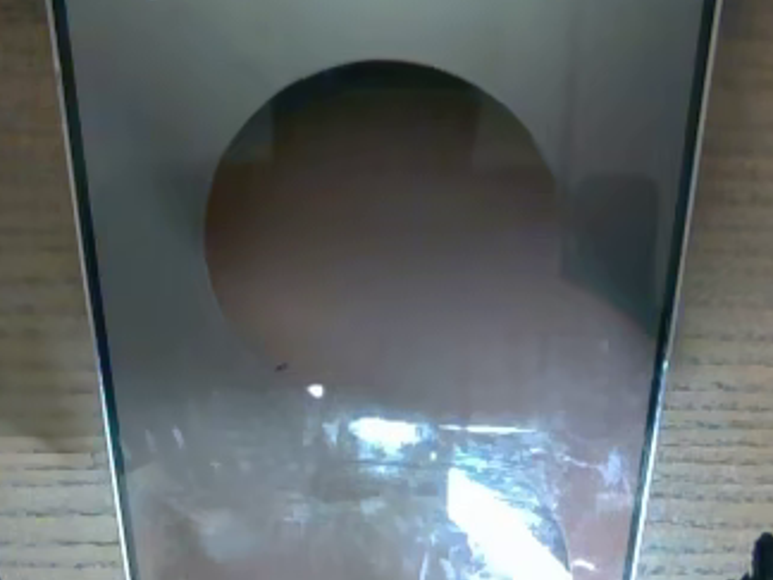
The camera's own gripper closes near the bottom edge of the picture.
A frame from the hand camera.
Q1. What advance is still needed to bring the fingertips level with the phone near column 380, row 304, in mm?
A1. About 21 mm.

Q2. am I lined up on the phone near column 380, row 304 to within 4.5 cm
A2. Yes.

